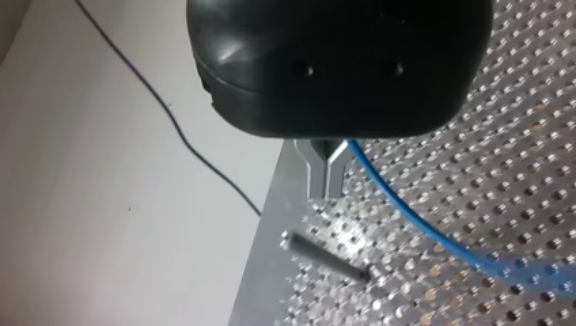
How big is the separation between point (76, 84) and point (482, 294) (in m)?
1.88

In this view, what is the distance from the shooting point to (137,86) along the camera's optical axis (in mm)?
1616

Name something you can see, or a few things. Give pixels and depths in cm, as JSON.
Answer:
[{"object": "post", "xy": [326, 257], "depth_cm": 27.5}]

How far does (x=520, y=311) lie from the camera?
0.30 meters

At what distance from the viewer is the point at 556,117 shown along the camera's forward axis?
341 mm

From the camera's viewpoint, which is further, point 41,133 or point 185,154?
point 41,133

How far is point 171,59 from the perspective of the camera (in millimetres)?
1590

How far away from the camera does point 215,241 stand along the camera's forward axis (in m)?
1.24

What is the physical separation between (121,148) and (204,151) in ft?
1.24

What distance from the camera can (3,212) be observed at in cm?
169.1

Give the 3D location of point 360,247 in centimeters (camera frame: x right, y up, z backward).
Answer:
(6.0, -6.4, -36.7)

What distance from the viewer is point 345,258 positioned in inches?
14.54

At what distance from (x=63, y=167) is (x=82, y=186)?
159mm

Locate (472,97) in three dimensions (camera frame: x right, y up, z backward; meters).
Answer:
(0.163, 0.072, -0.376)

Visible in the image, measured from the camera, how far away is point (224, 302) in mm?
1160

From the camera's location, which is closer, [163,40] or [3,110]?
[163,40]

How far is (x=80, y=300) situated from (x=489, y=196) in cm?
140.2

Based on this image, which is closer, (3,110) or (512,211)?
(512,211)
